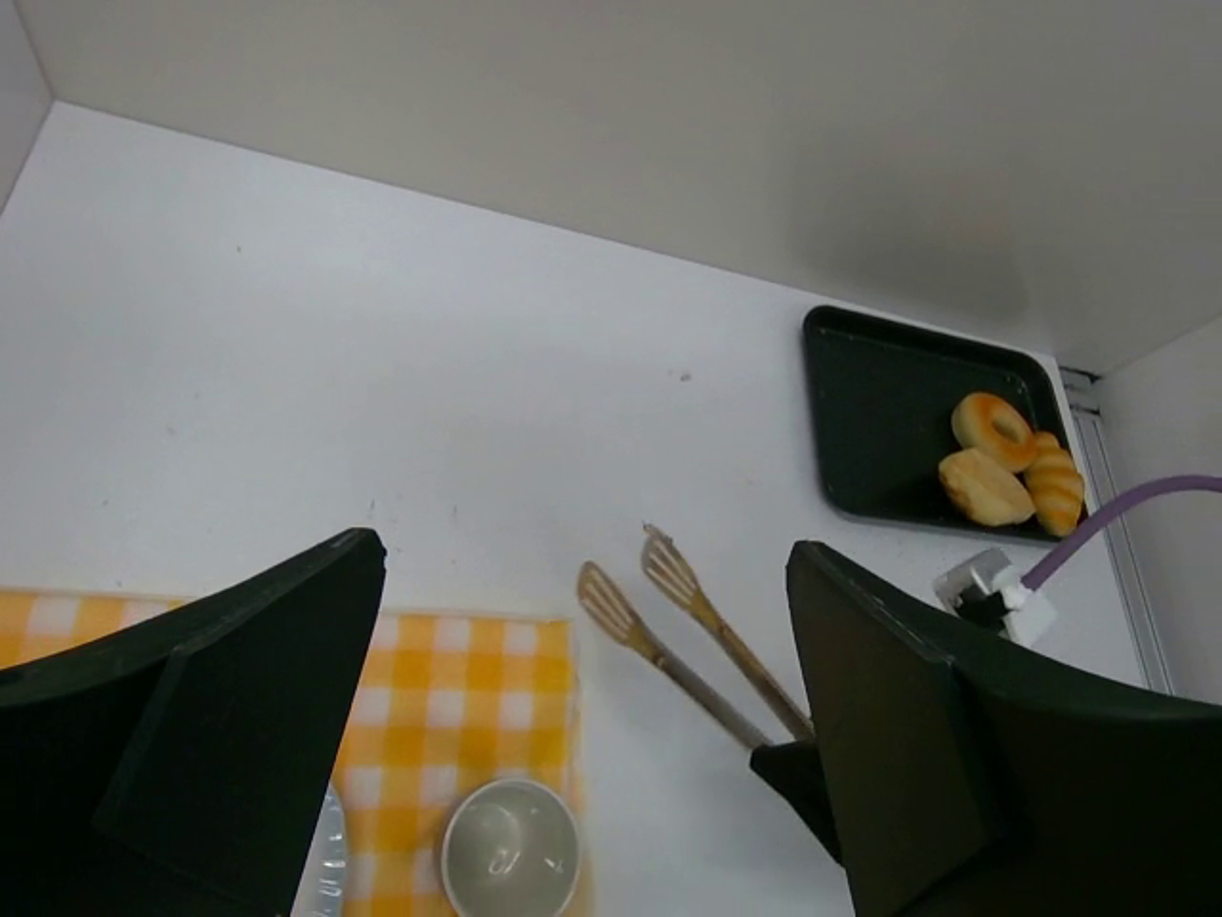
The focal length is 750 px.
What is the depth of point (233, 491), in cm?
54.5
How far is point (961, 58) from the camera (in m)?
0.561
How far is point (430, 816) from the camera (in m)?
0.502
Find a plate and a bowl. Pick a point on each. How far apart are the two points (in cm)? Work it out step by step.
Plate: pixel (316, 889), depth: about 43.9 cm
Bowl: pixel (510, 845), depth: about 48.0 cm
Offset across the image: about 11.0 cm
Depth offset = 48.0 - 43.9 = 4.1 cm
Distance = sqrt(offset across the image^2 + depth offset^2) = sqrt(11.0^2 + 4.1^2) = 11.7 cm
